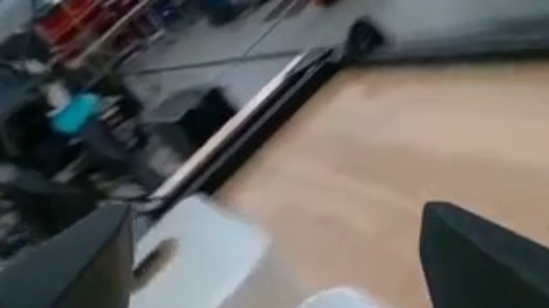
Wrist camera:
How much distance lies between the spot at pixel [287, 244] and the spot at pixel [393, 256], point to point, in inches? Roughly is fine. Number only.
5
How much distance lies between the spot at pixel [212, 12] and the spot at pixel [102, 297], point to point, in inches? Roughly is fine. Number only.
175
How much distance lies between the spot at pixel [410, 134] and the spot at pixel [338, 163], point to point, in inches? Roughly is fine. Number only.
3
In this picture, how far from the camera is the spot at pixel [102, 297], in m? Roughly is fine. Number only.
0.08
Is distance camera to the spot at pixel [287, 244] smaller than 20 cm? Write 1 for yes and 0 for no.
0
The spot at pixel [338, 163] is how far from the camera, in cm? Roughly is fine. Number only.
61
